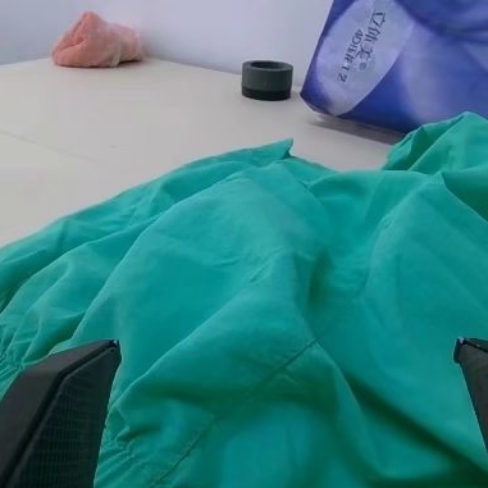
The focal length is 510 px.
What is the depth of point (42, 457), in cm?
6.7
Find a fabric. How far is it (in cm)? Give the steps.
Position in the image: (97, 44)
Opposite edges: (60, 39), (138, 39)
Size in the image = 138 − 60 = 78 px
Physical size ≈ 10.3 cm
Distance from the camera = focal length × physical size / size in the image = 510 × 10.3 / 78 = 67.3 cm
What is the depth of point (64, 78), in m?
0.625
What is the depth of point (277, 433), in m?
0.142
